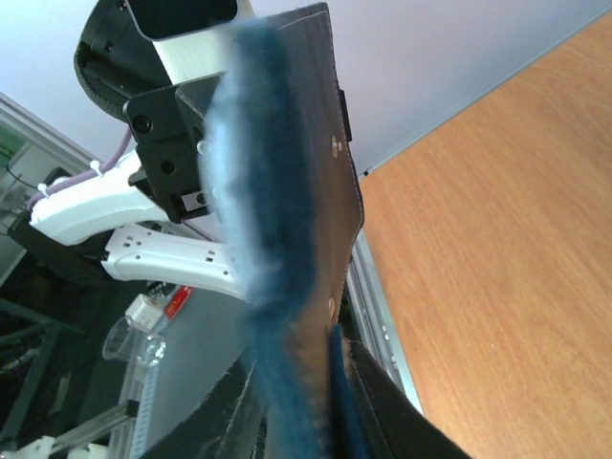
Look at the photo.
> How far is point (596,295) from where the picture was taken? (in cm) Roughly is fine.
35 cm
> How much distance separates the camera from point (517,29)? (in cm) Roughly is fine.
60 cm
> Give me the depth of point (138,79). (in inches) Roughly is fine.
9 in
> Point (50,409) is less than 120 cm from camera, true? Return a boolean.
false
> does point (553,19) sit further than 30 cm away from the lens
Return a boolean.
true
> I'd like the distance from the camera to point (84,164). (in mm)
659 mm
